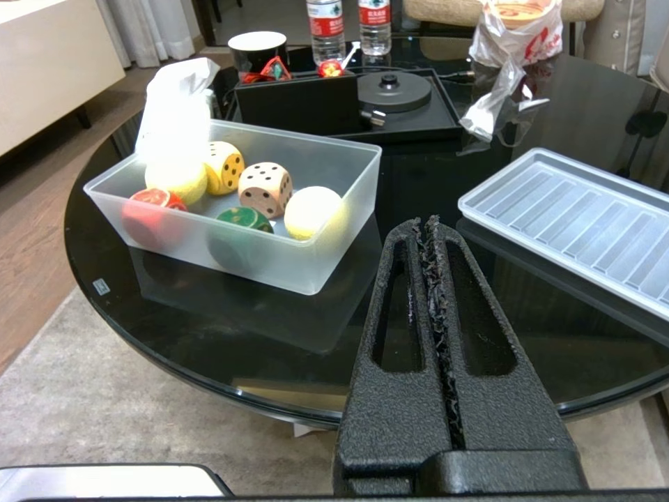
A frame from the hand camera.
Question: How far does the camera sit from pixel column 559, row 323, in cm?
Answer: around 39.0 centimeters

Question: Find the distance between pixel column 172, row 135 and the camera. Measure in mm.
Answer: around 648 millimeters

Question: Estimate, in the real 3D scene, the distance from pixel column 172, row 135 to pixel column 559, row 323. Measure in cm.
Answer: around 53.9 centimeters

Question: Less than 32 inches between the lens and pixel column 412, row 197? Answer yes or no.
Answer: yes

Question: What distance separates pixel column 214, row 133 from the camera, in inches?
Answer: around 22.5 inches

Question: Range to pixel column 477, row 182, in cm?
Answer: around 56.2 centimeters

